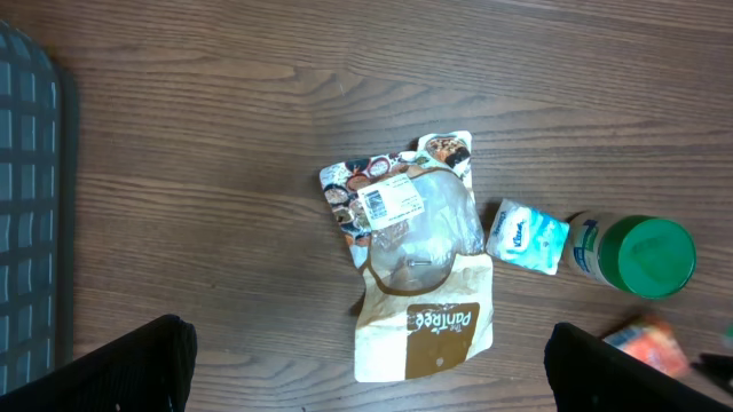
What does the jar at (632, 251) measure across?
~6.1 cm

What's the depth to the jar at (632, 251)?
~29.3 cm

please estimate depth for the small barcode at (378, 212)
~31.5 cm

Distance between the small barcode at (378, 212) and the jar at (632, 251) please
~20.5 cm

